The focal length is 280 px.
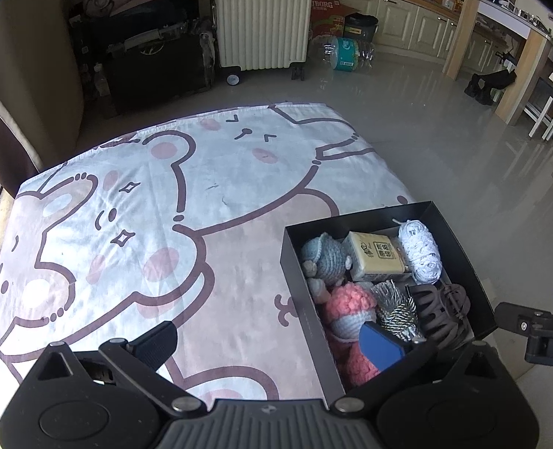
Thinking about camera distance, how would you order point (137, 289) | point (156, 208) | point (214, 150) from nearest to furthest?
point (137, 289), point (156, 208), point (214, 150)

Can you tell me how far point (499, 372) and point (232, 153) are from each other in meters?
0.47

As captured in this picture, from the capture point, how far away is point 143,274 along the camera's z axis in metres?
0.32

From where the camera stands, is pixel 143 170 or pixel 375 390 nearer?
pixel 375 390

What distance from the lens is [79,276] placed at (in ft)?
1.03

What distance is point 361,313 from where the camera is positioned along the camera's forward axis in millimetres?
270

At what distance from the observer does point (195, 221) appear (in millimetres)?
376

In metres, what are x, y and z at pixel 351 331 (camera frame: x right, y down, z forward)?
(0.077, 0.108, 0.267)

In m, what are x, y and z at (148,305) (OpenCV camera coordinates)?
(-0.150, 0.086, 0.298)

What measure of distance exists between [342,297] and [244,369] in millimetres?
127

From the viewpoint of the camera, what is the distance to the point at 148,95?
117.2 cm

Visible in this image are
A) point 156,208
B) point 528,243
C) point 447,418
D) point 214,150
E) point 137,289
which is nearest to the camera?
point 447,418

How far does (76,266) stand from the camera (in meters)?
0.32

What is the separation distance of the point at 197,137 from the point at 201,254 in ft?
0.84

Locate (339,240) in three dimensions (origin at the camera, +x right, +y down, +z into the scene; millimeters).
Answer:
(80, 20, 356)

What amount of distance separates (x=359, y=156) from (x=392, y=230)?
7.62 inches

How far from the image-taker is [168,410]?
58mm

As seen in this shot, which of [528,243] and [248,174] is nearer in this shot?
[248,174]

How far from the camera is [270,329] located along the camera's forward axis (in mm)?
292

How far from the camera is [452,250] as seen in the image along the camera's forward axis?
1.054ft

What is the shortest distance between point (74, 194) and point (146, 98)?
99.7cm

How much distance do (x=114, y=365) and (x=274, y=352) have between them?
225 millimetres

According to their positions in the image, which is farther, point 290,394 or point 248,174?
point 248,174
